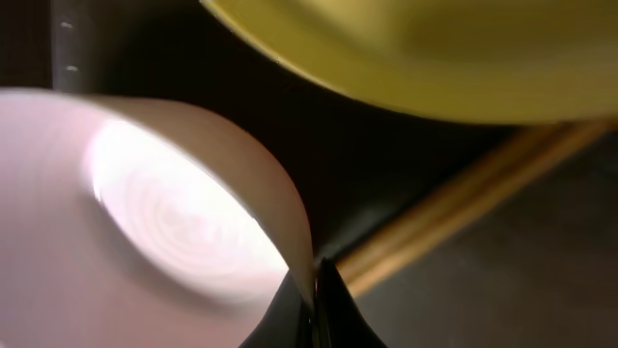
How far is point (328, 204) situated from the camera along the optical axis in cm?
11.4

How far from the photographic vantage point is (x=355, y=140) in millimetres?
102

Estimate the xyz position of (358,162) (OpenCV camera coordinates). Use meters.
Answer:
(0.018, -0.003, 0.105)

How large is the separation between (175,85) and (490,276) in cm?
13.0

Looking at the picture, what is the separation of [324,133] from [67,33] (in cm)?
9.9

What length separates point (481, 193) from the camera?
0.100 m

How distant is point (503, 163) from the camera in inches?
3.76

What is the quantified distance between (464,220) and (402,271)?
0.098 ft

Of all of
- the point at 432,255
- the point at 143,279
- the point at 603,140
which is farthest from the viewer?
the point at 143,279

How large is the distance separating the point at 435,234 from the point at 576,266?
0.046 metres

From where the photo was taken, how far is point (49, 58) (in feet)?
0.381

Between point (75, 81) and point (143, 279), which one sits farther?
point (143, 279)

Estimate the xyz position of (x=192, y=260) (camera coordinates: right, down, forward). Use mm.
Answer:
(-49, 38, 136)

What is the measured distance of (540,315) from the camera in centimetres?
11.3

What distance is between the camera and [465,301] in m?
0.117

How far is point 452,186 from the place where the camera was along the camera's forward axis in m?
0.102

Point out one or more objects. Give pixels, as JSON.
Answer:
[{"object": "white bowl", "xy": [145, 222]}]

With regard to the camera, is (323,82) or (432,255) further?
(432,255)
